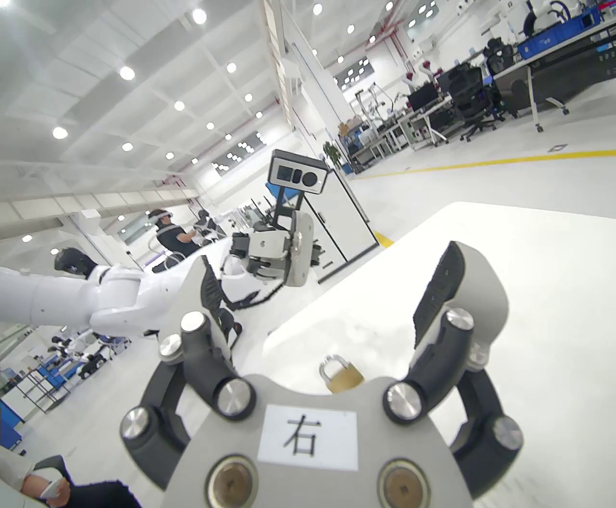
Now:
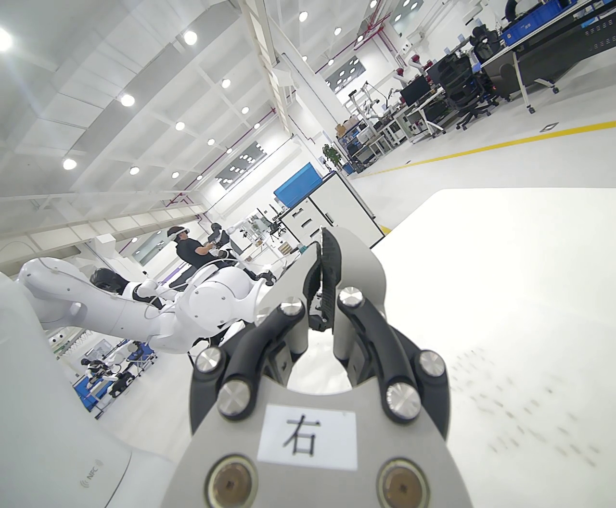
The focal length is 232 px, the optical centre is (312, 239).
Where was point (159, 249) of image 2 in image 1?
[146, 230]
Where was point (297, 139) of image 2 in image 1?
[299, 133]
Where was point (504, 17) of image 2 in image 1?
[521, 31]
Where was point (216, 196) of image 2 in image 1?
[210, 182]
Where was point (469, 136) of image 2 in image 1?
[472, 148]
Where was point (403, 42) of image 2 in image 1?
[415, 48]
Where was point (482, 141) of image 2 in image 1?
[486, 155]
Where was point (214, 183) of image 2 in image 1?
[210, 168]
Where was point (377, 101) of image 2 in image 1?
[383, 103]
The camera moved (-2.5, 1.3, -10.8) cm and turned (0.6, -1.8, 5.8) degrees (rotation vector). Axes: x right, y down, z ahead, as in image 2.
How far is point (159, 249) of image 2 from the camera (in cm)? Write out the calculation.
Match in image 1: (146, 230)
Lens distortion: too large to triangulate
Depth by eye: about 607.8 cm
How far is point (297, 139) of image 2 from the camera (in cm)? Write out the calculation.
Match in image 1: (299, 133)
Lens distortion: small
Without the rotation = (299, 133) rotated by (-0.6, 1.8, -5.8) degrees = (296, 138)
Disparity in x = 296 - 297 = -1 px, too small to triangulate
Depth by eye: about 633.1 cm
